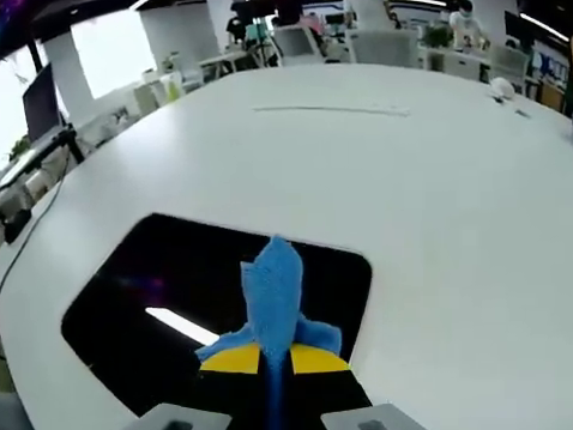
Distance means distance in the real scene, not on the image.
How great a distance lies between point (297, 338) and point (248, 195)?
165 mm

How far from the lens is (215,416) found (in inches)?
1.96

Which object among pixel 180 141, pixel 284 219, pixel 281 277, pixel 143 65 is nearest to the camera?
pixel 281 277

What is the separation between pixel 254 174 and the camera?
27.8 centimetres

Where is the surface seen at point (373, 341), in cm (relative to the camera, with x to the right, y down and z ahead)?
(5.1, 7.0, 12.4)

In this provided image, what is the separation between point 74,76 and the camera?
276.7 centimetres

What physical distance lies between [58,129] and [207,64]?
333.7cm

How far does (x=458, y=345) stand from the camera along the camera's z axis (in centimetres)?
11.0

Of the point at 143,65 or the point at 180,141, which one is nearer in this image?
the point at 180,141

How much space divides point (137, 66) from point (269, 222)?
5.430 meters

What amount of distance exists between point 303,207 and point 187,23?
6.446 m

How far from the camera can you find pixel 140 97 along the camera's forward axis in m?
3.470

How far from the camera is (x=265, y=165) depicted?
287 mm

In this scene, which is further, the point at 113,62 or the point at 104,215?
the point at 113,62

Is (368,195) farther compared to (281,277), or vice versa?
(368,195)

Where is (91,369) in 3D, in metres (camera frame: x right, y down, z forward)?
(-0.137, 0.109, 0.115)

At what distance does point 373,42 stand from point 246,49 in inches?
117.11

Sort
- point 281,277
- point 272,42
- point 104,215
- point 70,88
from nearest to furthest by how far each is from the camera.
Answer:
point 281,277 → point 104,215 → point 272,42 → point 70,88

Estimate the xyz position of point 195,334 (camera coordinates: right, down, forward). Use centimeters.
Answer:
(-5.5, 7.4, 13.7)

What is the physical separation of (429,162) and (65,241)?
0.475 meters

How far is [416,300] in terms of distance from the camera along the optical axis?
0.140 metres

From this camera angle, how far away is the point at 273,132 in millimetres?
362

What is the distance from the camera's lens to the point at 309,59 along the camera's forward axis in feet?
6.036
